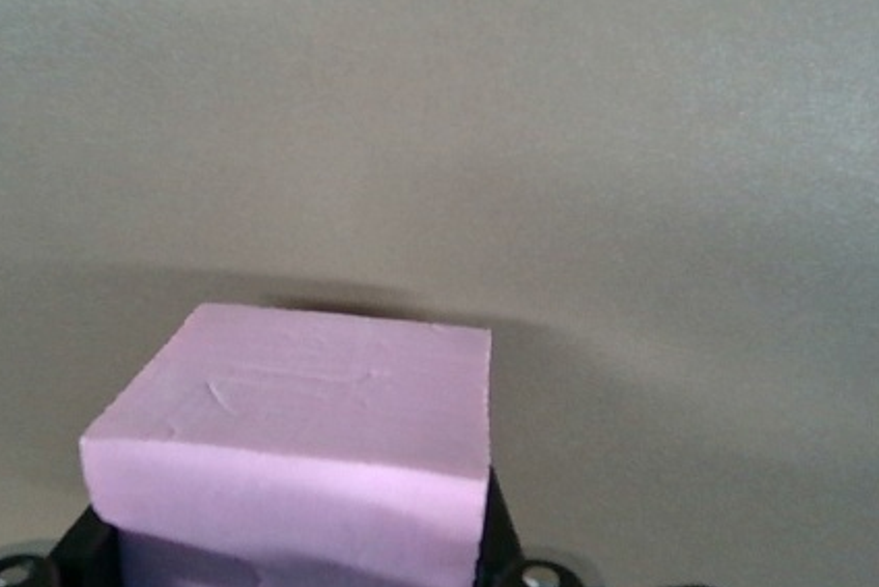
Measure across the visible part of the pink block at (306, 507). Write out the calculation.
Actual span ≈ 5.9 cm
Edge pixels: (96, 507), (484, 507)
Apparent span = 484 - 96 = 388 px
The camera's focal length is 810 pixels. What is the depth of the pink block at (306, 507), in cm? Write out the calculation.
Distance from the camera = focal length * actual span / apparent span = 810 * 5.9 / 388 = 12.3 cm
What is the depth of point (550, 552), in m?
0.211
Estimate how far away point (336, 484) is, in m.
0.116
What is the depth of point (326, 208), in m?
0.200
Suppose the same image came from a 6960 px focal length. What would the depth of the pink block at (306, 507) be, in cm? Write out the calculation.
Distance from the camera = focal length * actual span / apparent span = 6960 * 5.9 / 388 = 105.8 cm
